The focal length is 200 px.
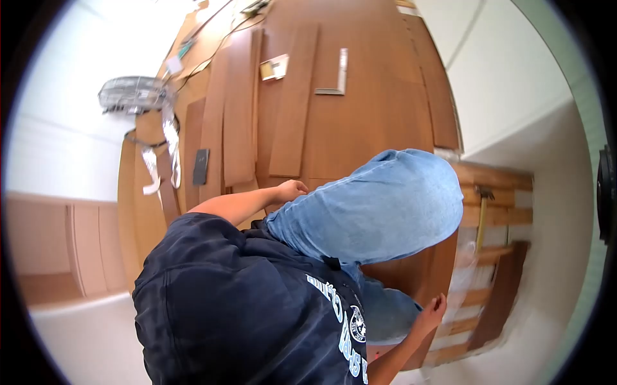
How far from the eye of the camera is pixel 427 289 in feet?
2.13

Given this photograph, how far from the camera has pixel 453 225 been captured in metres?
0.20

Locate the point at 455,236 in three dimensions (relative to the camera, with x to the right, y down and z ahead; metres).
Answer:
(0.596, 0.175, 0.651)

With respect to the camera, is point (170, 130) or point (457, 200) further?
point (170, 130)

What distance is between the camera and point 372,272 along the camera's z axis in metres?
0.71

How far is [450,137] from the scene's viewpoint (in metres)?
0.68

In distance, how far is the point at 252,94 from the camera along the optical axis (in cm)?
80.5

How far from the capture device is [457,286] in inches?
24.65

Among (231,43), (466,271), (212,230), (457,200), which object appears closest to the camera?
(457,200)

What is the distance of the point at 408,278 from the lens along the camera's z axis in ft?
2.23

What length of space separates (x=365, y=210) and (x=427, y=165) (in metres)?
0.10

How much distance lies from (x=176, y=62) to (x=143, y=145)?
2.405ft

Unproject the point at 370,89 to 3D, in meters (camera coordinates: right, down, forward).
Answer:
(0.255, -0.453, 0.743)

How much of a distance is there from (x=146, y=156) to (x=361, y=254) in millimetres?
1289

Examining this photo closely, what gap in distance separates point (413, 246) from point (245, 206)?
38.2 cm

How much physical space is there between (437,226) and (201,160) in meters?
0.89

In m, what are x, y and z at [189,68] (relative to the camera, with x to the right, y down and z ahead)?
(-0.810, -0.839, 0.944)

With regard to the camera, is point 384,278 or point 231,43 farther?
point 231,43

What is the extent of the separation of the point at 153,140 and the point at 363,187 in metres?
1.42

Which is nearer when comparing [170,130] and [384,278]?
[384,278]

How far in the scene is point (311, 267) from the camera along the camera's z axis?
0.34m

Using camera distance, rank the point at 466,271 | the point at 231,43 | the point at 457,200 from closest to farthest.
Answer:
the point at 457,200
the point at 466,271
the point at 231,43

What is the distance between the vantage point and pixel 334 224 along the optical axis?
0.30 meters
